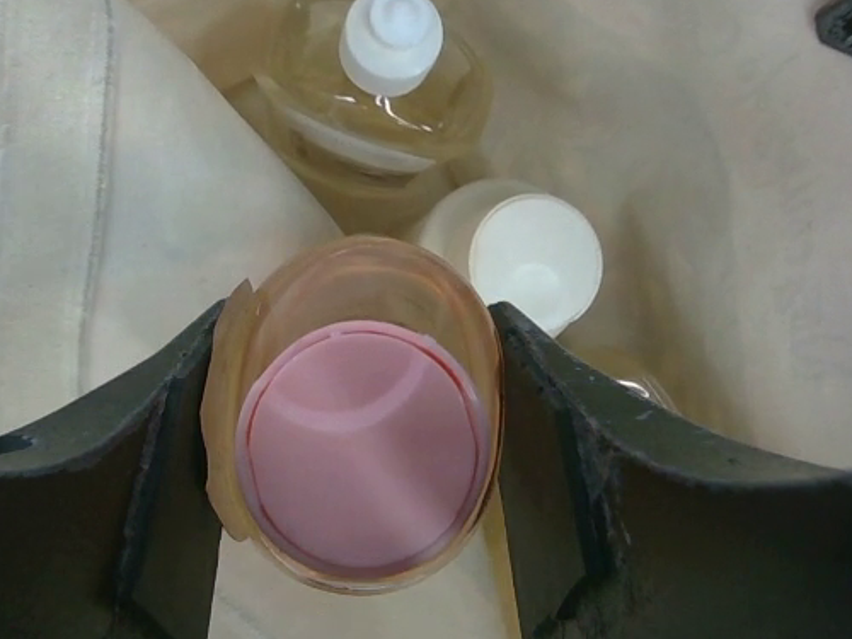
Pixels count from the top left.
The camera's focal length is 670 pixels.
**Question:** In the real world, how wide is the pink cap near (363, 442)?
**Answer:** Roughly 3.8 centimetres.

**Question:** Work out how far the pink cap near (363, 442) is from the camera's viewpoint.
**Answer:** Roughly 10.1 centimetres.

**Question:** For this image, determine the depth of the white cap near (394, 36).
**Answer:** Roughly 18.7 centimetres.

